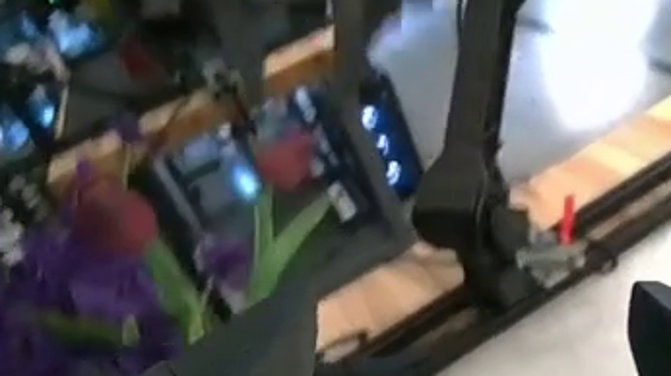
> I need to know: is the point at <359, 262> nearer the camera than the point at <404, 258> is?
nope
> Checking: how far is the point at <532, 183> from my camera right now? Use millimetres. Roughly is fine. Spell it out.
seven hundred sixty-eight millimetres
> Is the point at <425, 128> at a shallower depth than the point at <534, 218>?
nope
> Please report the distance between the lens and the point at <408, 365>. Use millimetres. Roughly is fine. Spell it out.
five hundred eighty-four millimetres
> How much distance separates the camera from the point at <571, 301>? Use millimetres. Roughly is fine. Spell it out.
five hundred ninety-four millimetres
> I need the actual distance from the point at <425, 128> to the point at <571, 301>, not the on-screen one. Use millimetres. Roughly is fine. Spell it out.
two thousand two hundred thirty-six millimetres
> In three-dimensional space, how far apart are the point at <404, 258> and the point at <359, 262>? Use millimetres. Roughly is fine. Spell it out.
one thousand two hundred thirty-four millimetres
